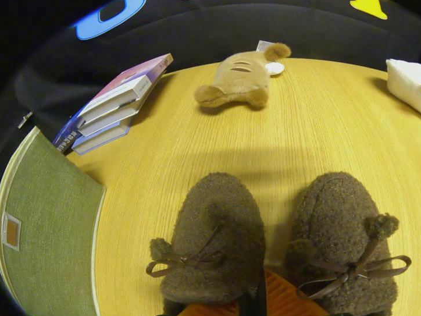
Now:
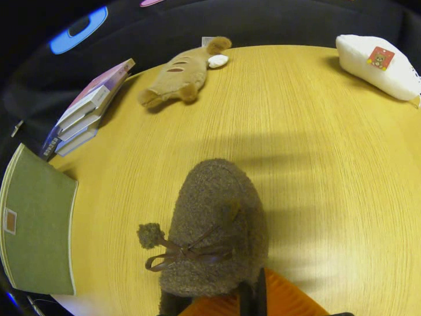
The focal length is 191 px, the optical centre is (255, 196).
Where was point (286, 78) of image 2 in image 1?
[347, 96]
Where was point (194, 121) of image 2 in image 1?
[268, 128]
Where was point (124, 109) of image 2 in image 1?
[162, 108]
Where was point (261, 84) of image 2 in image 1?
[327, 99]
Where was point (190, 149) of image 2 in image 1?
[274, 159]
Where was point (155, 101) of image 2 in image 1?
[219, 100]
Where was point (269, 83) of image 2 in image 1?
[334, 99]
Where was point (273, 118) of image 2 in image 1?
[352, 135]
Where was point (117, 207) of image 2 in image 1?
[174, 221]
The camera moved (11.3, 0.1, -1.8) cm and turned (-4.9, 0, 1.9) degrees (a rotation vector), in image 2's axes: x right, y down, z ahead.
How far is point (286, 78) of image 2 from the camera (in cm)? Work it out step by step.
In image 1: (347, 96)
Lens distortion: too large to triangulate
Estimated depth ~ 28.7 cm
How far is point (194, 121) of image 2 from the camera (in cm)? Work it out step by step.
In image 1: (268, 128)
Lens distortion: too large to triangulate
Estimated depth ~ 27.0 cm
